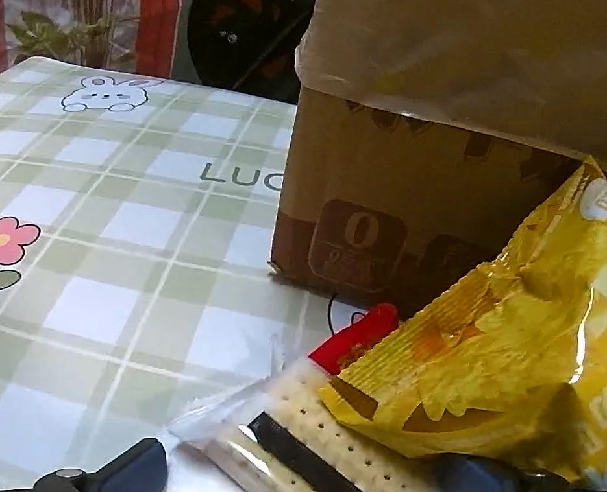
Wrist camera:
(1) How far off is pixel column 359, row 157 from whoever took this picture? A rough figure will do.
Solution: about 16 cm
(2) Who is nearer to the camera, pixel column 183, row 59 or pixel column 189, row 207?
Solution: pixel column 189, row 207
(3) how far between pixel column 183, row 59 and pixel column 359, row 157
A rough figure will do.
Solution: about 128 cm
(4) Is it pixel column 234, row 61 or pixel column 165, row 489 that's closer to the camera?
Solution: pixel column 165, row 489
(5) What's the camera's distance to pixel column 13, row 419? A rough figure will do.
Solution: about 14 cm
(6) How far does pixel column 327, row 126 lie from the point of view of this shot? A rough figure will do.
Solution: about 16 cm
(7) Distance between pixel column 189, row 207 and pixel column 234, row 61 please
A rough figure will do.
Solution: about 106 cm
